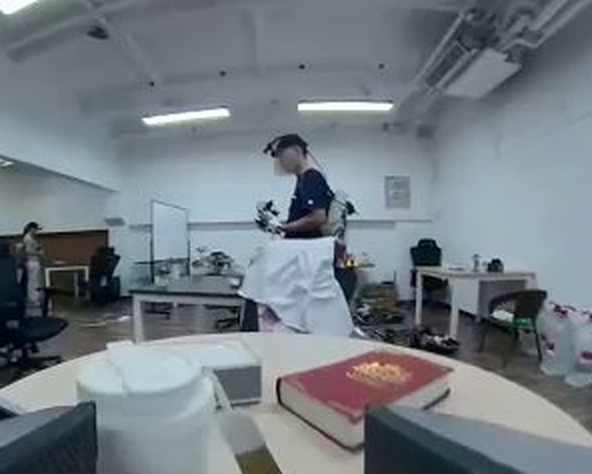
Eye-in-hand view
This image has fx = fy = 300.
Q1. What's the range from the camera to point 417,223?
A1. approximately 17.7 feet

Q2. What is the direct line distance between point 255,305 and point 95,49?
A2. approximately 12.5 feet

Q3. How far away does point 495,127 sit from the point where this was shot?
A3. approximately 11.9 feet

